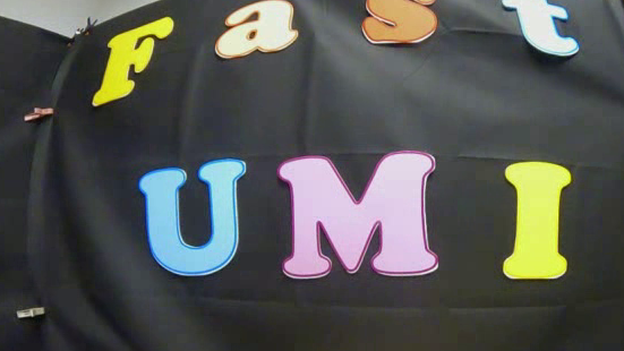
true distance the spot at <127, 313> to the spot at <281, 112>: 77.5cm
closest between the spot at <133, 186> and the spot at <430, 100>: the spot at <430, 100>
the spot at <521, 136> depth value: 82.0cm
the spot at <162, 50> depth value: 109.2cm
the spot at <272, 238>–the spot at <133, 186> distance: 48.6cm
the spot at <127, 313> distance to camera: 94.3cm
the spot at <281, 112> camera depth: 95.4cm
